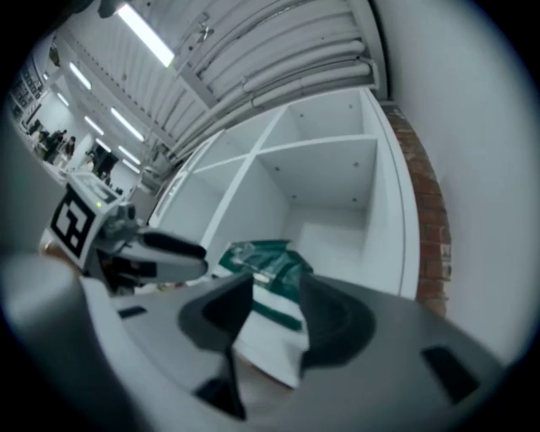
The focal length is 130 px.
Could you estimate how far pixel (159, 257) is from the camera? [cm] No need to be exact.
10

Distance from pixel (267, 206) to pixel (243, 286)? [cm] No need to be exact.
27

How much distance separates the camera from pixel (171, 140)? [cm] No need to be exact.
237

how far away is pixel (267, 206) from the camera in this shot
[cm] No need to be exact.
35

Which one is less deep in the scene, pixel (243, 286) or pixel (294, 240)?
pixel (243, 286)

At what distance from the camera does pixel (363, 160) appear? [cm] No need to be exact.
20

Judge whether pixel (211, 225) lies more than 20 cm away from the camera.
yes

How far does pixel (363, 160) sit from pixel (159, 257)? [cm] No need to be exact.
33

